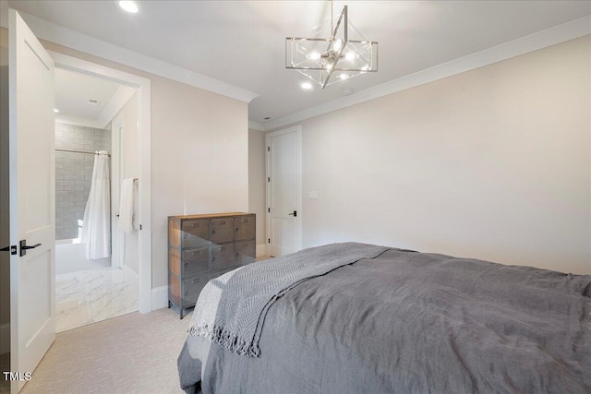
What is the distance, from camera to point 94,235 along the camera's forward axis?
4.03 metres

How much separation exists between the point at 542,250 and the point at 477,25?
204 cm

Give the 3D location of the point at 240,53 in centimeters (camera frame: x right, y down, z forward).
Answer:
(-55, -145, 254)

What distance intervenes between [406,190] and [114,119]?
14.7 feet

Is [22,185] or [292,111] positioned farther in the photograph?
[292,111]

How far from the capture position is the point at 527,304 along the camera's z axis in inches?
43.4

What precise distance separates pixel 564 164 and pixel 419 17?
1754 mm

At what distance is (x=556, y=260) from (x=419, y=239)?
1.12 meters

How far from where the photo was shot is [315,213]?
4121 millimetres

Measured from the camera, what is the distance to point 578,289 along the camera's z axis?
123 cm

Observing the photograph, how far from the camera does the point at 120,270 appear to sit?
4027mm

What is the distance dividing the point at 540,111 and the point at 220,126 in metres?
3.33

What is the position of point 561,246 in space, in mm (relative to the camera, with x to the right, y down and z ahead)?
(2285, 428, 2156)

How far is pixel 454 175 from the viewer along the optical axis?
107 inches

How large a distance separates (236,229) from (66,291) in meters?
2.40

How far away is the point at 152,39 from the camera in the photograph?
90.9 inches

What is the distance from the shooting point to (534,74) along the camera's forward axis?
2271 mm

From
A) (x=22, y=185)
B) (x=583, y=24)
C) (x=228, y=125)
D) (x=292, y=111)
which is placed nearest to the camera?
(x=22, y=185)

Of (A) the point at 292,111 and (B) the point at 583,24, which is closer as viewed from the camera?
(B) the point at 583,24

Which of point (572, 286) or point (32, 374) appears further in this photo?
point (32, 374)

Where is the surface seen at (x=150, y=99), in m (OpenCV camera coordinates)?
(-1.54, -1.03, 2.66)

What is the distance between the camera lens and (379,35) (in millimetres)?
2242

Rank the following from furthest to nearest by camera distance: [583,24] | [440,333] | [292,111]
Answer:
[292,111] > [583,24] > [440,333]
